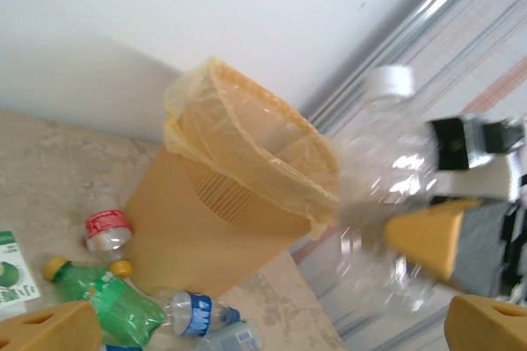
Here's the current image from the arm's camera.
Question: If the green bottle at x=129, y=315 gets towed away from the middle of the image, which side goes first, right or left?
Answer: left

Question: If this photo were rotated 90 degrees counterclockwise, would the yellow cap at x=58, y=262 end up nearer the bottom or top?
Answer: bottom

